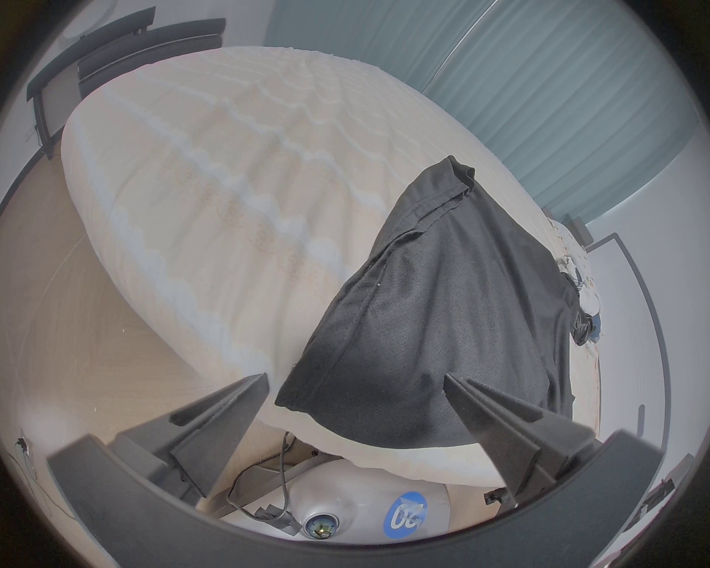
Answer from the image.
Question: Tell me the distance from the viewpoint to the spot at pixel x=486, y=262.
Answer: 20.5 centimeters

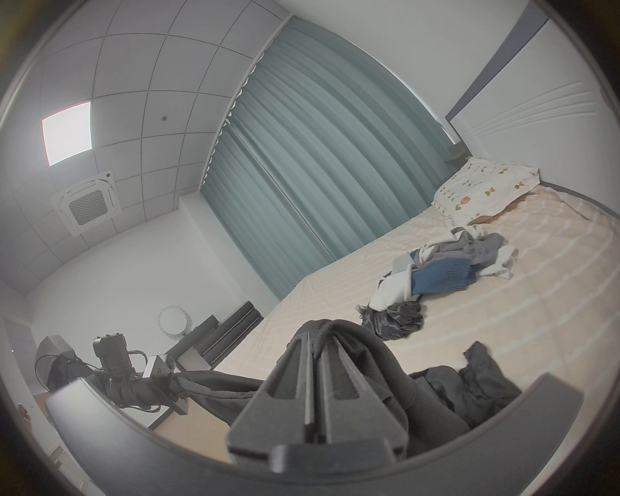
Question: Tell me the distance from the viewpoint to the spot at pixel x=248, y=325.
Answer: 258.8 centimeters

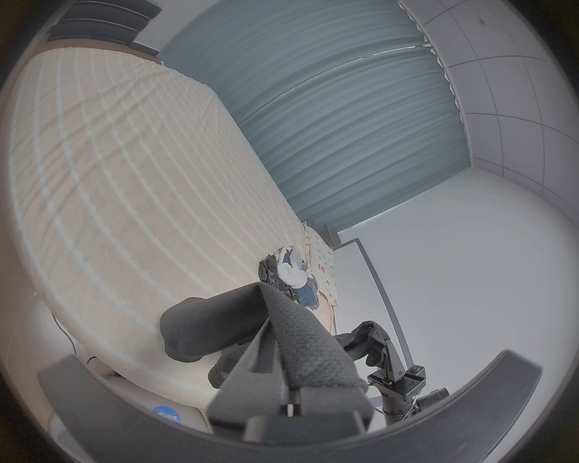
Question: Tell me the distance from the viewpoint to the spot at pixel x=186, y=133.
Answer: 50.9 centimeters

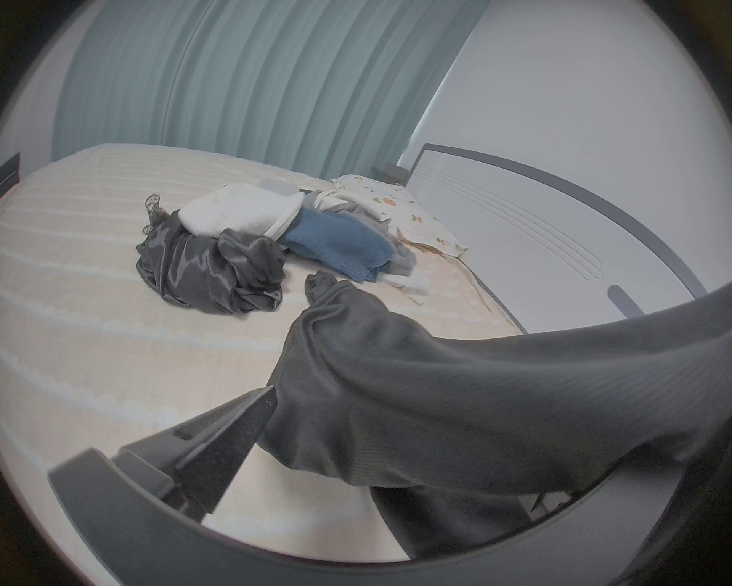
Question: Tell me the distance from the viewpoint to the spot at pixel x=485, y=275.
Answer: 61.1 centimeters

